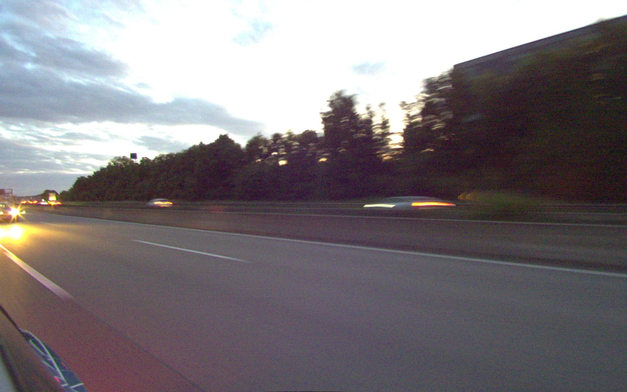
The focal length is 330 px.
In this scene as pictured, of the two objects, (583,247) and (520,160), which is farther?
(520,160)

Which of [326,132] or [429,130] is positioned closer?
[429,130]

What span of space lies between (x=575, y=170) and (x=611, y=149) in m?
2.48

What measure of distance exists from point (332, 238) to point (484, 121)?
1195 inches

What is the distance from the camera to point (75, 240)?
1310 cm

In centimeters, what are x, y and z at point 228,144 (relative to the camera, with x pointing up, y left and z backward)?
(945, 1536, -6262)

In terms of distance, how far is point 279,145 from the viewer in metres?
59.8

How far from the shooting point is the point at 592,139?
24.5 metres

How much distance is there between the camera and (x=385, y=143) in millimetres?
44859

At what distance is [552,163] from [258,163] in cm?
4565

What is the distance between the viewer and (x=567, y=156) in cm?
2504

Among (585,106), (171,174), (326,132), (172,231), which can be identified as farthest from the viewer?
(171,174)

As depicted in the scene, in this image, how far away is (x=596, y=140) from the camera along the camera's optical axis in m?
24.3

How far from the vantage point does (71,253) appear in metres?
9.45

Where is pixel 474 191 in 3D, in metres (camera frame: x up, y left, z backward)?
(0.31, -16.25, -31.89)

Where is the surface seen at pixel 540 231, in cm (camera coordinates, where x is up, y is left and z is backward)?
(-82, -528, -742)

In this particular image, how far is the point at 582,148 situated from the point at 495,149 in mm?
9342

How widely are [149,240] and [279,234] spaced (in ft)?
16.2

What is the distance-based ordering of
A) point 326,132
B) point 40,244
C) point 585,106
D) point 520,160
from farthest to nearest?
1. point 326,132
2. point 520,160
3. point 585,106
4. point 40,244

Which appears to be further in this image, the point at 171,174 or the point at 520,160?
the point at 171,174

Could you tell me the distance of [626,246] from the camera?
647 cm

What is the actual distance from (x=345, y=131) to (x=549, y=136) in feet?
70.2

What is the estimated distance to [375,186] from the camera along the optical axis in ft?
133
